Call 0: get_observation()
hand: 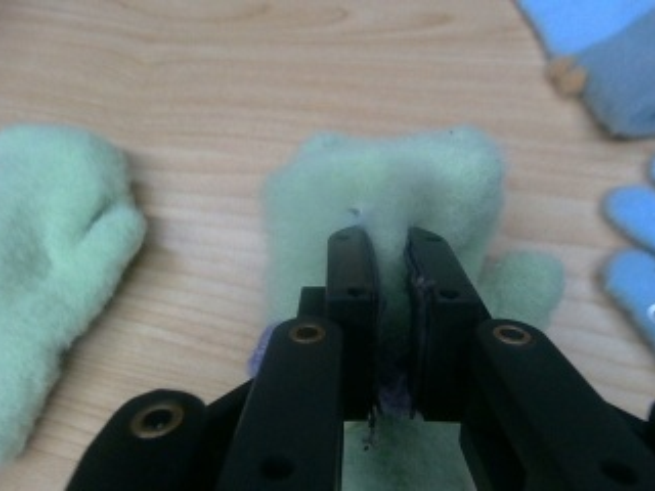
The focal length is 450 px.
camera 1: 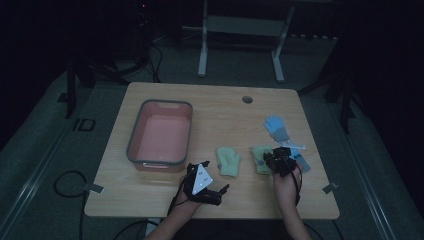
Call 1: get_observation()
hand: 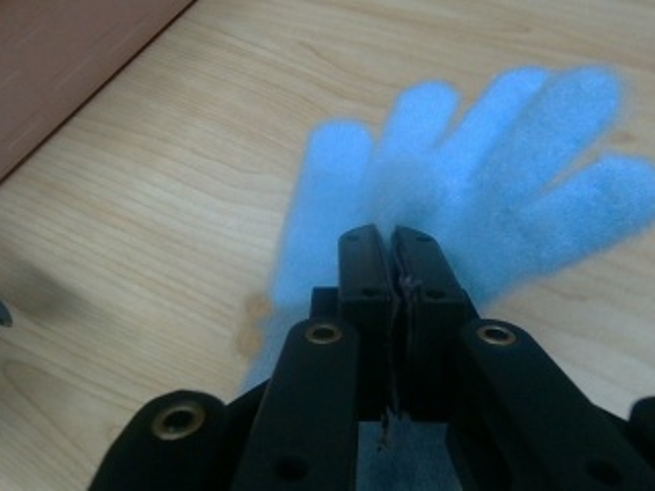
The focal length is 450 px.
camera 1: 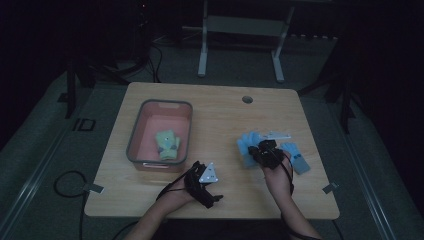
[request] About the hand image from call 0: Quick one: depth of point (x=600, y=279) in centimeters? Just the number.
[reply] 14.2
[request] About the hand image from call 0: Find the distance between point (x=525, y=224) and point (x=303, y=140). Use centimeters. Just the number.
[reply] 9.2
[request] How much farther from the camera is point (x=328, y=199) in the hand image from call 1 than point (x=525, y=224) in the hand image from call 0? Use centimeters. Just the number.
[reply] 5.7
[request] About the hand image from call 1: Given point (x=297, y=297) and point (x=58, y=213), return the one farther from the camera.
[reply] point (x=58, y=213)
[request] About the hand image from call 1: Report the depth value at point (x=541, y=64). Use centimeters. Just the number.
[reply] 24.3
